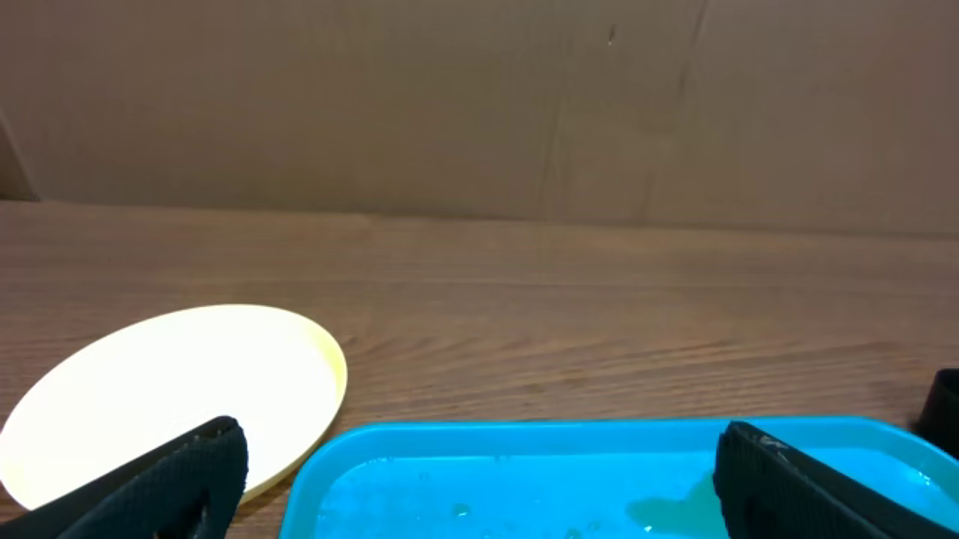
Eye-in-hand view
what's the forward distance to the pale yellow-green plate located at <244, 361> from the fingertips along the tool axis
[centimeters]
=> 21.6
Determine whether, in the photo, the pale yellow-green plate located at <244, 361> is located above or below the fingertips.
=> above
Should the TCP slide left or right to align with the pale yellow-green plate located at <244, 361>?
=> left
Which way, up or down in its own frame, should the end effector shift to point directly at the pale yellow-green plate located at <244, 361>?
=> down
